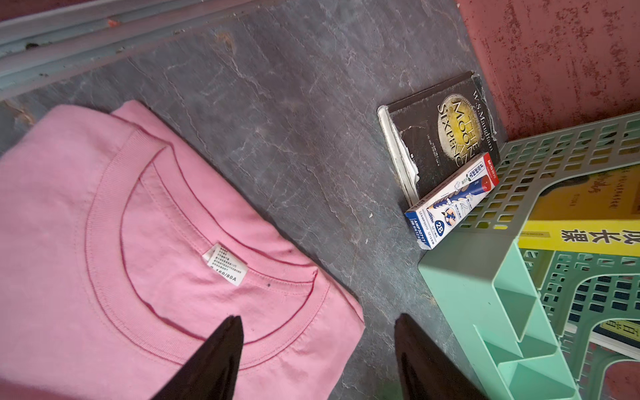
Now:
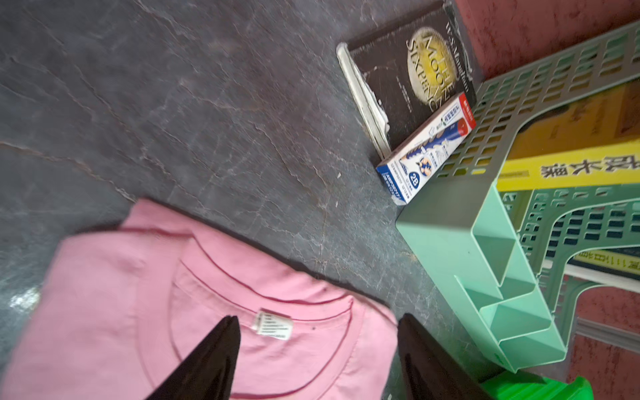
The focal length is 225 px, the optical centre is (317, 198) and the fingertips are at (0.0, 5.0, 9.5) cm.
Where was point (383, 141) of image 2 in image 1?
[412, 189]
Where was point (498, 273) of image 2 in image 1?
[518, 329]
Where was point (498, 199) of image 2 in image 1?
[519, 256]
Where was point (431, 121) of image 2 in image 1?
[457, 175]
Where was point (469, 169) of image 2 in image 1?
[492, 223]
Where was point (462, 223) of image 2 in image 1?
[483, 274]
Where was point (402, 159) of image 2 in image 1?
[429, 208]
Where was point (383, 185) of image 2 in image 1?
[409, 229]
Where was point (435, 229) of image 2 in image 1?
[456, 276]
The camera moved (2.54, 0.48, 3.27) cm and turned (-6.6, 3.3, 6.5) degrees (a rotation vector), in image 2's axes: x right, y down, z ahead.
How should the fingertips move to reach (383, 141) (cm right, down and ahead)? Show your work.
In image 1: (412, 189)
Lens distortion: small
With the camera's turn undone = (412, 189) rotated by (6.6, -3.3, -6.5) degrees = (395, 153)
Shift in x = 395 − 383 = 12 px
Pixels from centre = 395 − 317 = 78 px
Depth = (focal length × move right − pixels from centre × move ahead) / shift = (225 × 2.54 − 78 × 3.27) / 12 = (571.5 − 255.06) / 12 = 316.44 / 12 = 26.4 cm
Right of the camera ≈ 7.7 cm
Down from the camera ≈ -6.2 cm
From the fingertips = (right, down, depth) − fingertips = (7.7, -6.2, 26.4) − (0.0, 5.0, 9.5) = (7.7, -11.2, 16.9) cm
Between the fingers? no
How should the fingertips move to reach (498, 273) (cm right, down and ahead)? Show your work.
In image 1: (518, 329)
Lens distortion: small
With the camera's turn undone = (518, 329) rotated by (6.6, -3.3, -6.5) degrees = (497, 271)
Shift in y = 271 − 273 = -2 px, too small to triangulate
Depth ≈ 24.3 cm
Right of the camera ≈ 19.6 cm
Down from the camera ≈ 7.7 cm
From the fingertips = (right, down, depth) − fingertips = (19.6, 7.7, 24.3) − (0.0, 5.0, 9.5) = (19.6, 2.7, 14.8) cm
Between the fingers? no
